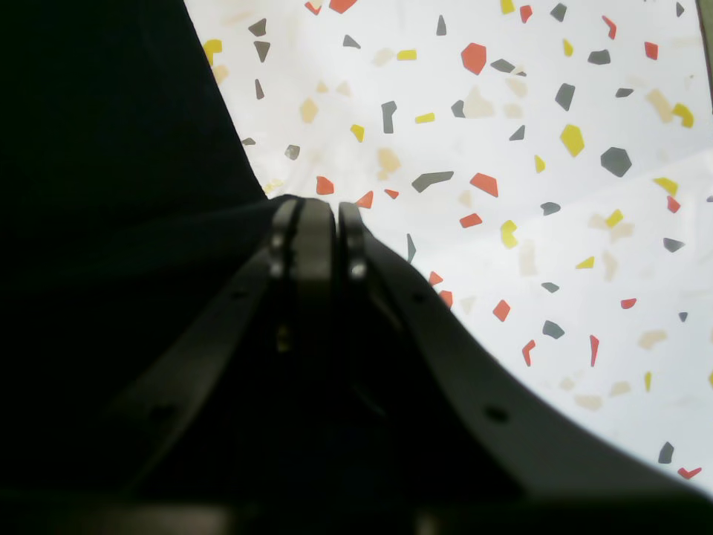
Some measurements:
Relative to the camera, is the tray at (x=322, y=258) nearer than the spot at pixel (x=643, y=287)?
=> no tray visible
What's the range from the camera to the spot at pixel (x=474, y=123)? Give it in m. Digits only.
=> 0.195
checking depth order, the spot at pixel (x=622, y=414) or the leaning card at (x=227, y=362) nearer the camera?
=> not in frame
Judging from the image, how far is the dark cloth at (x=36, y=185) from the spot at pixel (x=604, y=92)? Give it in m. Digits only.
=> 0.258
